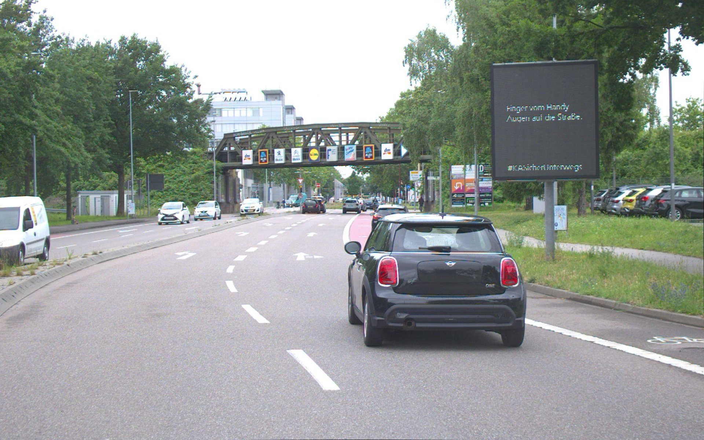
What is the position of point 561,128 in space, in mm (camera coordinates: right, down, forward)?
(4873, -1994, 28848)

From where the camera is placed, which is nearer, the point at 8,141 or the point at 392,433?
the point at 392,433

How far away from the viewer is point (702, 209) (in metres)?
50.6

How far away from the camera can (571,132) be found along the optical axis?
28.8 m

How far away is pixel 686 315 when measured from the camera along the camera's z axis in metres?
16.7

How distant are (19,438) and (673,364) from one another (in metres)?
6.64

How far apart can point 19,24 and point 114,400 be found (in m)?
70.4

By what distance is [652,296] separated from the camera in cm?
1831

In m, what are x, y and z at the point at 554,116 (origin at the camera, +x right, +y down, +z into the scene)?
(4.71, -2.27, 28.86)

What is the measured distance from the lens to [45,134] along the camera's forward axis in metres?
75.0

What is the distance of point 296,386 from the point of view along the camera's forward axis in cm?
1047

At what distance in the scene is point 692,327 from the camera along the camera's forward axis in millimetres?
16124

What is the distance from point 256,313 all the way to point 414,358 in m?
5.48

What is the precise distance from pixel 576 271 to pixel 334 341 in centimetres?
1195

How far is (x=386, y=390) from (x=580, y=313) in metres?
8.42

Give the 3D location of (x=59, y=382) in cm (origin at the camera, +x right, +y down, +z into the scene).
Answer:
(-248, 142, 1074)

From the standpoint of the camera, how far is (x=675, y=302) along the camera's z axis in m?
17.1

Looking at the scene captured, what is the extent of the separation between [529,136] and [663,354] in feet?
53.7

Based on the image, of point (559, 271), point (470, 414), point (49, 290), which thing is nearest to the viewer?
point (470, 414)

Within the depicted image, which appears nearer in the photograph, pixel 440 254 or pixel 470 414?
pixel 470 414

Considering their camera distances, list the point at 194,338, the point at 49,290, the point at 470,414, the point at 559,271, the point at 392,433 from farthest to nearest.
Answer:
the point at 559,271 > the point at 49,290 > the point at 194,338 > the point at 470,414 > the point at 392,433

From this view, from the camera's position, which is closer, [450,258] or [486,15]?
[450,258]

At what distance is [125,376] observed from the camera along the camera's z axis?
11070 millimetres
